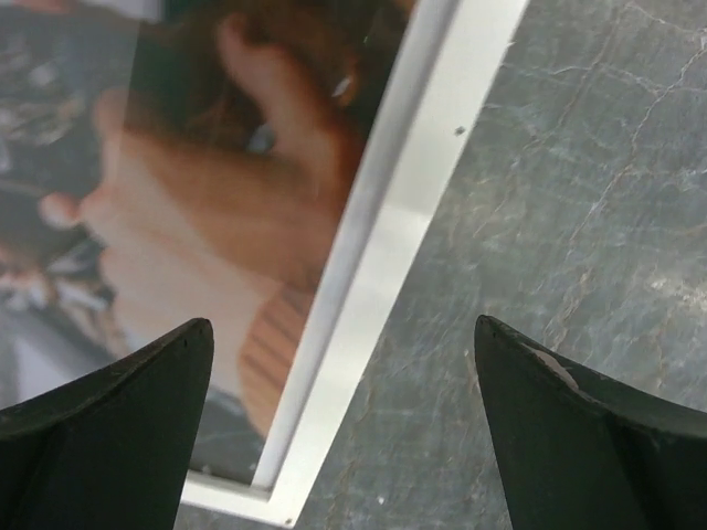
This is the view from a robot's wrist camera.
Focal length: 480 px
Let me know the depth of the spot at [303, 445]. 10.1 in
Please tell me the depth of the spot at [540, 112] as seen from the camera. 7.2 in
camera to the spot at [425, 454] distance pls 11.1 in
Check which of the spot at [281, 261] and the spot at [633, 438] is farther from the camera. the spot at [281, 261]
Need depth of the spot at [204, 28] from the camera. 6.5 in
How much distance separates the camera from the spot at [411, 234]? 7.6 in
What is the true 3D distance from the spot at [411, 234] to the spot at [281, 261]? 2.3 in
